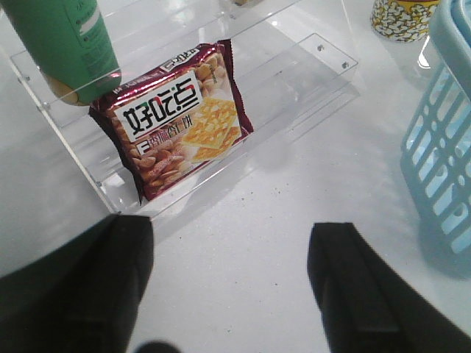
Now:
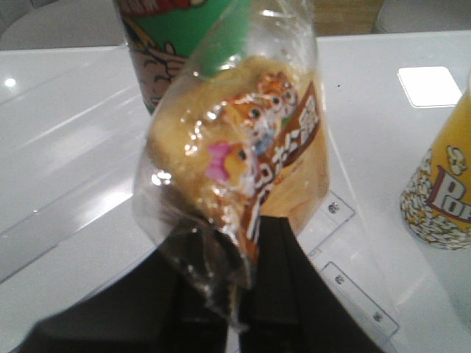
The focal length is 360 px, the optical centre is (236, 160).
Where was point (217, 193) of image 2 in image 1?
out of view
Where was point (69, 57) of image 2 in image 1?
out of view
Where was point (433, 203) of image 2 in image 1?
out of view
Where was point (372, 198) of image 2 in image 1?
[350, 15]
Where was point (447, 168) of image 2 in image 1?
out of view
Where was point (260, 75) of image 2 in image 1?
out of view
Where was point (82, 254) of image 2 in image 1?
[139, 41]
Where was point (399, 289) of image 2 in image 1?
[363, 62]
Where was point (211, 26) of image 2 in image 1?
out of view
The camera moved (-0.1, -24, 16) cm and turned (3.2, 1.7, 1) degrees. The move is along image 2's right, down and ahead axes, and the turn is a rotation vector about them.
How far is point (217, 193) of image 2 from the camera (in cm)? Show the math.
In image 1: out of view, so can't triangulate
Depth: about 10.2 cm
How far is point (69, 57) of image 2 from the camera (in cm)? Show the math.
In image 1: out of view, so can't triangulate
Depth: about 55.6 cm
